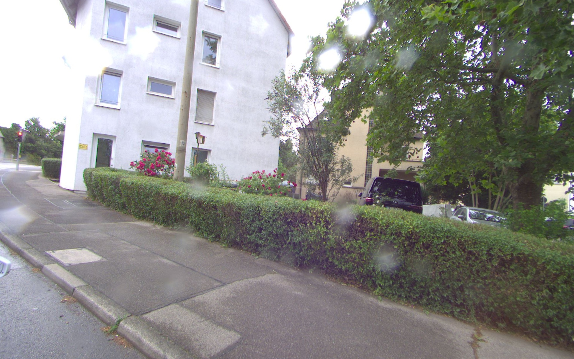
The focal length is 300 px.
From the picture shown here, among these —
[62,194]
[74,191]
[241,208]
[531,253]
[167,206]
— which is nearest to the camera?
[531,253]

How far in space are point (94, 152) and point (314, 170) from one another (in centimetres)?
1059

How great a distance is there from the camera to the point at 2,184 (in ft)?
41.1

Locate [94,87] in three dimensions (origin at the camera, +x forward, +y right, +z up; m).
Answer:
(12.32, -8.10, 4.00)

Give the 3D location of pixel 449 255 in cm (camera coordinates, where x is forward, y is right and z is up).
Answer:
(355, 194, -78)

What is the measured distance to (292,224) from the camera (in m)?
4.98

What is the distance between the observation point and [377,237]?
3.97 metres

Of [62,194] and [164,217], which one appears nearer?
[164,217]

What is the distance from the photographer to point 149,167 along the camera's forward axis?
9.72m

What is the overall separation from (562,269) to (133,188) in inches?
328

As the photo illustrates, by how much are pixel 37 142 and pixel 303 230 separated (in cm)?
7891

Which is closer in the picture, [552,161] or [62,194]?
[552,161]

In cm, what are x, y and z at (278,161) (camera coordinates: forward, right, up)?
(1556, -53, 129)

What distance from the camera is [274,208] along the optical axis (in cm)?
491

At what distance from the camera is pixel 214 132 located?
14.3 metres

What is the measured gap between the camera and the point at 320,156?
718 centimetres

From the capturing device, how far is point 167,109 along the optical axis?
13.4m

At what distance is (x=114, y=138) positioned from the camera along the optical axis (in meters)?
12.8

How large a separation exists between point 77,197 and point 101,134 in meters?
3.00

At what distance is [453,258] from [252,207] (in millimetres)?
3149

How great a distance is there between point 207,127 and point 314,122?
7830mm

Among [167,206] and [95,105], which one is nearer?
[167,206]

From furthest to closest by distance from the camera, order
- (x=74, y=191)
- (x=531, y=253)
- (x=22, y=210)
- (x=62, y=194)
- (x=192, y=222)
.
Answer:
(x=74, y=191), (x=62, y=194), (x=22, y=210), (x=192, y=222), (x=531, y=253)
